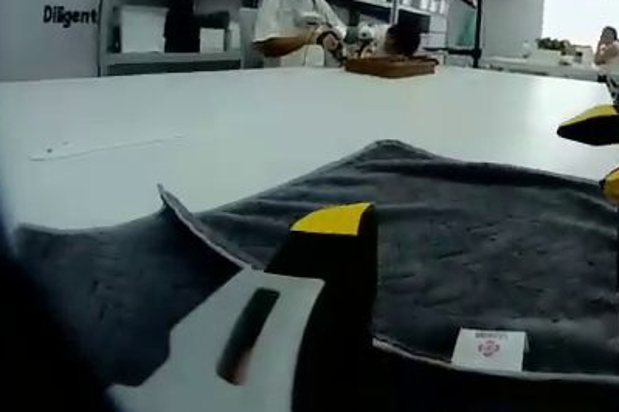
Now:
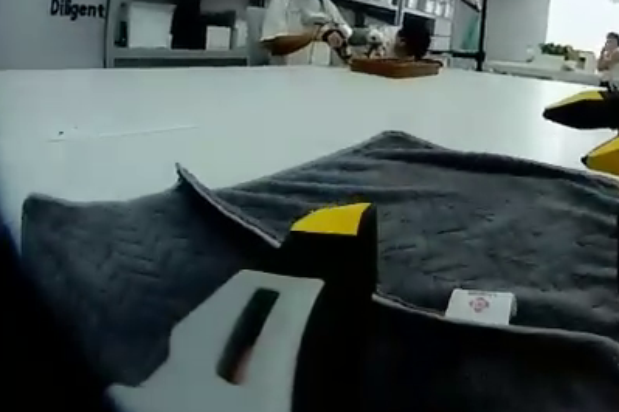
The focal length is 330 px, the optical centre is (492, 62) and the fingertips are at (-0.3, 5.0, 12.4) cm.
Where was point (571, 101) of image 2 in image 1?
[585, 117]
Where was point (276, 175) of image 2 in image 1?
[265, 194]
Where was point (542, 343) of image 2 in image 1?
[560, 387]
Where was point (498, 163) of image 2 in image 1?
[500, 173]
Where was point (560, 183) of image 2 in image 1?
[565, 194]
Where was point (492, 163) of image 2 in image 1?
[493, 173]
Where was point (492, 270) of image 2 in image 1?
[497, 298]
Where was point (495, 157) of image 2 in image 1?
[497, 166]
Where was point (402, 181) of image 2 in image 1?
[398, 197]
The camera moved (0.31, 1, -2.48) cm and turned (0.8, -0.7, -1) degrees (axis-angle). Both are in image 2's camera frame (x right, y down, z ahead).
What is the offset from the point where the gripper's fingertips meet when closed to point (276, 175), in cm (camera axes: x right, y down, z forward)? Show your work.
In image 1: (265, 194)
Lens distortion: too large to triangulate
Estimated depth ≈ 25.4 cm
Right of the camera ≈ -20.8 cm
Down from the camera ≈ 10.9 cm
From the fingertips = (right, down, depth) - fingertips = (-20.8, 10.9, 25.4) - (-0.3, 5.0, 12.4) = (-20.5, 5.9, 13.0) cm
Between the fingers? no
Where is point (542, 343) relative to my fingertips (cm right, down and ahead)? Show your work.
In image 1: (560, 387)
Lens distortion: too large to triangulate
Estimated depth ≈ 10.0 cm
Right of the camera ≈ 2.1 cm
Down from the camera ≈ 11.9 cm
From the fingertips = (right, down, depth) - fingertips = (2.1, 11.9, 10.0) - (-0.3, 5.0, 12.4) = (2.4, 6.9, -2.4) cm
Between the fingers? no
